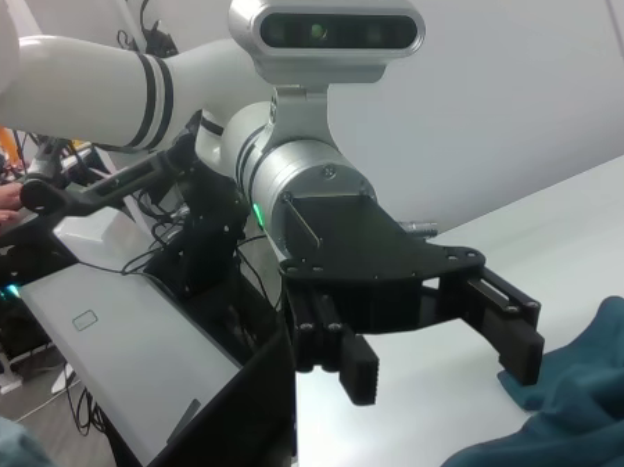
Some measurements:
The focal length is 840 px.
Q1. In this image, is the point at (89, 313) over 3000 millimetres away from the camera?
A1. No.

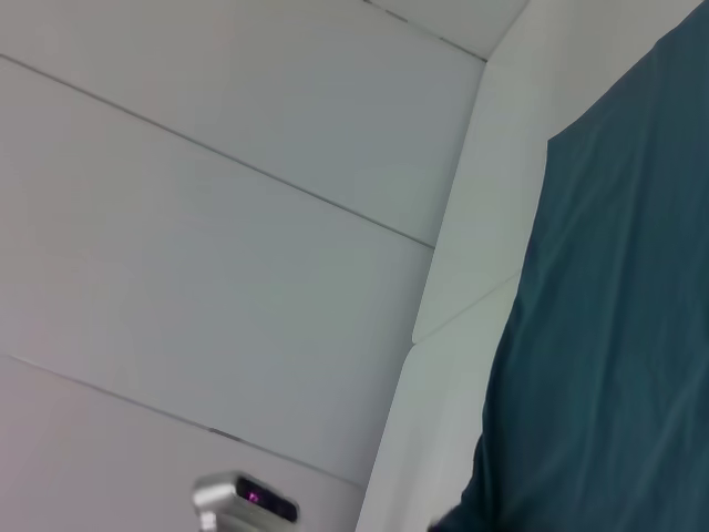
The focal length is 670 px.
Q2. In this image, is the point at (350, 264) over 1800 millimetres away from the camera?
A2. No.

